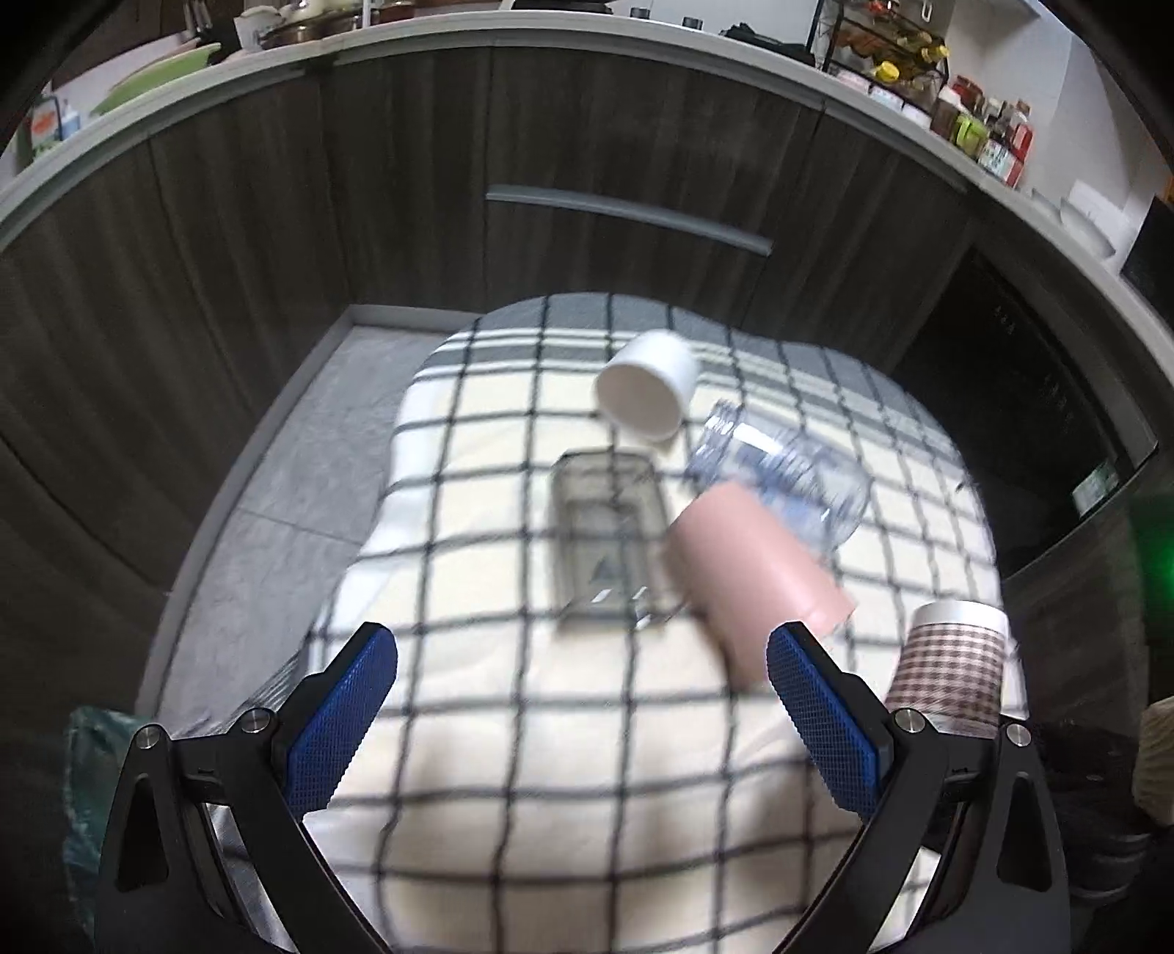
1. Comparing closeness to the camera, which of these claims is accurate: the houndstooth paper cup at (947, 677) is nearer or the white cup at (646, 385) is nearer?
The houndstooth paper cup is nearer
2. Reading the picture like a line of English text, which of the houndstooth paper cup at (947, 677) or the pink cup at (743, 568) would you reach last?
The houndstooth paper cup
3. Ranking the objects by how close they appear to the image's bottom edge, closest first, does the white cup at (646, 385) rank above the pink cup at (743, 568)?
No
4. With x set to the white cup at (646, 385)'s center column, would img[:, :x] contain the houndstooth paper cup at (947, 677)'s center?
No
